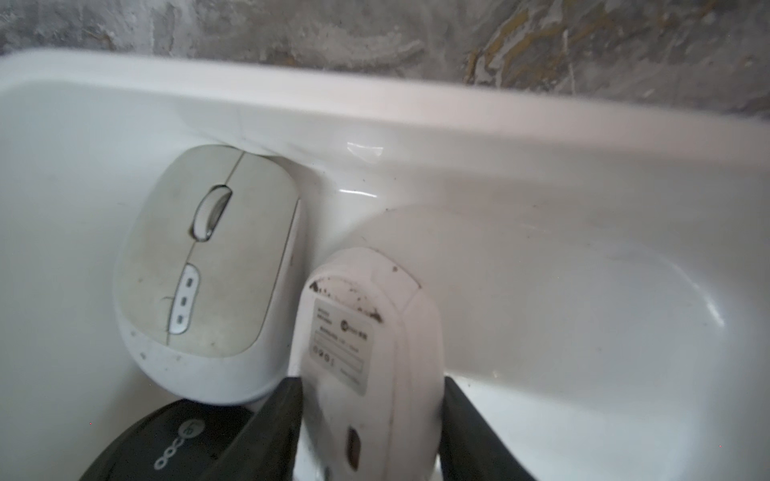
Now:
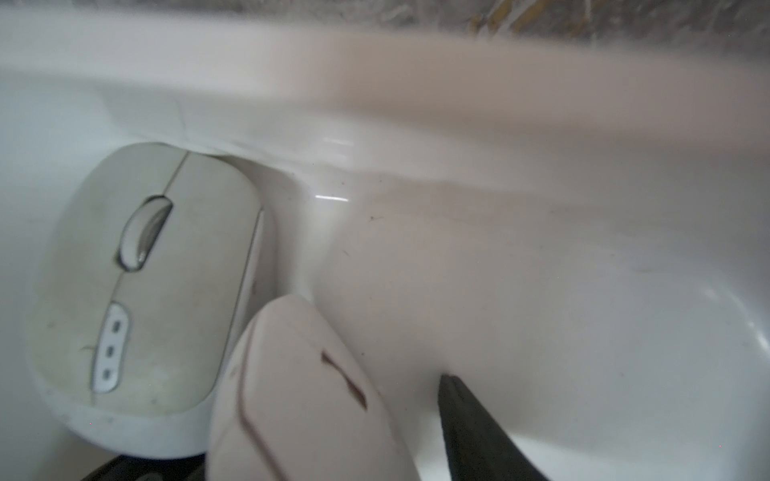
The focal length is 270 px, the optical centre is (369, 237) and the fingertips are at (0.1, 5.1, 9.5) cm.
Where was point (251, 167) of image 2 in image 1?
[290, 166]
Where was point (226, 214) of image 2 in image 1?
[272, 201]
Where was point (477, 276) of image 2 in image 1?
[475, 258]
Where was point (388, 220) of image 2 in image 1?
[399, 211]
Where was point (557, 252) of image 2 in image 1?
[543, 239]
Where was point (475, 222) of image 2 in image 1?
[475, 213]
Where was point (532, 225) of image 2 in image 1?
[522, 216]
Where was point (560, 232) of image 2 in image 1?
[545, 222]
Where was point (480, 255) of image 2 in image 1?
[478, 240]
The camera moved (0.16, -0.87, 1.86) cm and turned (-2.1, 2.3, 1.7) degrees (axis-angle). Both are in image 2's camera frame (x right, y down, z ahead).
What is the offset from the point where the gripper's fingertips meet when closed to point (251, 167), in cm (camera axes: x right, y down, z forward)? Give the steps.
In image 1: (290, 166)
Lens distortion: small
With the camera's turn undone = (290, 166) rotated by (2.1, -2.3, -1.7) degrees = (275, 157)
Shift in x = 275 - 251 = 24 px
Pixels from centre = 275 - 369 = -94 px
Depth = (focal length · move right - pixels from centre · move ahead) / shift = (270 · 0.16 - (-94) · 1.86) / 24 = (43.2 - (-174.84)) / 24 = 218.04 / 24 = 9.1 cm
Right of the camera ≈ -4.0 cm
Down from the camera ≈ -2.2 cm
Offset = (right, down, depth) - fingertips = (-4.0, -2.2, 9.1) - (0.1, 5.1, 9.5) = (-4.1, -7.3, -0.4) cm
Is that point where the fingertips would close? no
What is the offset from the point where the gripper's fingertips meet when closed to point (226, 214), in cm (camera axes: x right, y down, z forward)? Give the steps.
In image 1: (272, 201)
Lens distortion: small
With the camera's turn undone = (272, 201) rotated by (2.1, -2.3, -1.7) degrees = (258, 193)
Shift in x = 258 - 226 = 32 px
Pixels from centre = 258 - 369 = -111 px
Depth = (focal length · move right - pixels from centre · move ahead) / shift = (270 · 0.16 - (-111) · 1.86) / 32 = (43.2 - (-206.46)) / 32 = 249.66 / 32 = 7.8 cm
Right of the camera = (x - centre x) · depth / focal length = (226 - 369) · 7.8 / 270 = -4.1 cm
Down from the camera = (y - centre y) · depth / focal length = (214 - 237) · 7.8 / 270 = -0.7 cm
Offset = (right, down, depth) - fingertips = (-4.1, -0.7, 7.8) - (0.1, 5.1, 9.5) = (-4.2, -5.8, -1.7) cm
Is that point where the fingertips would close? no
